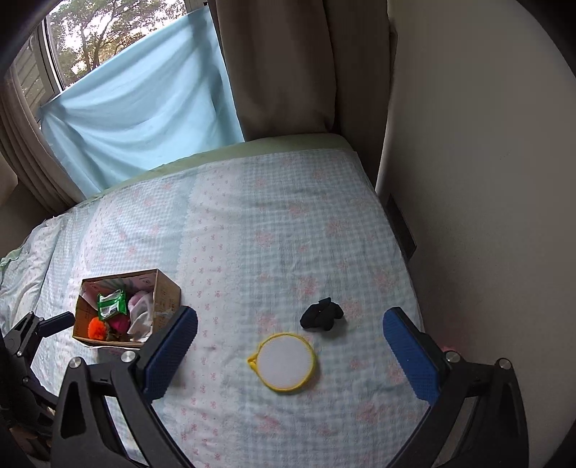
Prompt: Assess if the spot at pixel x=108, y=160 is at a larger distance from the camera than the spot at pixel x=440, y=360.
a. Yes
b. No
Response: a

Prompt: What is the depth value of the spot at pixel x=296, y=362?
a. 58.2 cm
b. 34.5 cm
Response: b

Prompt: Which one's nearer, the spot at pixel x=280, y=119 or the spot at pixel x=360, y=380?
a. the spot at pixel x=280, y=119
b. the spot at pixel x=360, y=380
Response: b

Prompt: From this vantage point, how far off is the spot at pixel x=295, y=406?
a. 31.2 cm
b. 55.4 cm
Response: a

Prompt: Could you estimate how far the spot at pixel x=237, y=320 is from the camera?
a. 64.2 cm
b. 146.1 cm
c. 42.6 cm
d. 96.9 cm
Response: c

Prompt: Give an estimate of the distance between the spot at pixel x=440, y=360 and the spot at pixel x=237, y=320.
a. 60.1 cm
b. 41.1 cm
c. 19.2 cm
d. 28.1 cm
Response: b

